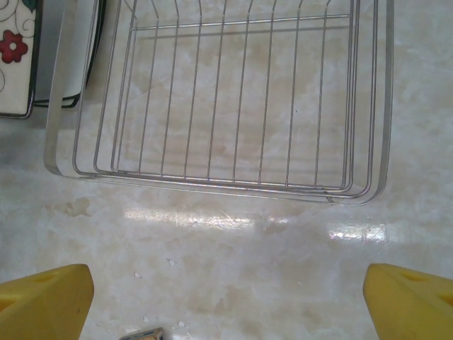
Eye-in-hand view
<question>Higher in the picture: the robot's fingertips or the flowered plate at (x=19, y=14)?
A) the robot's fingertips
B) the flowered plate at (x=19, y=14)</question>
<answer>B)</answer>
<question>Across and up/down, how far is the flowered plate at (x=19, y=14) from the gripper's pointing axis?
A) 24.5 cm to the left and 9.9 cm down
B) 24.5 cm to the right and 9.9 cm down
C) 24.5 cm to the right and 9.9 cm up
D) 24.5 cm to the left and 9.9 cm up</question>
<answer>D)</answer>
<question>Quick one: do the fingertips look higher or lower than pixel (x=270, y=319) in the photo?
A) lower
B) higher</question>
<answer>B)</answer>
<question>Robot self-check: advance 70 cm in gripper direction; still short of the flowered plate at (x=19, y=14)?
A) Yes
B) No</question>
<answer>B)</answer>
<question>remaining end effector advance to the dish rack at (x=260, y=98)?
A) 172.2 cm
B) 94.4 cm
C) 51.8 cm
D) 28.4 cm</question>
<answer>D)</answer>
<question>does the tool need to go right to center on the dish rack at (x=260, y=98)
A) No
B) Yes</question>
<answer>B)</answer>
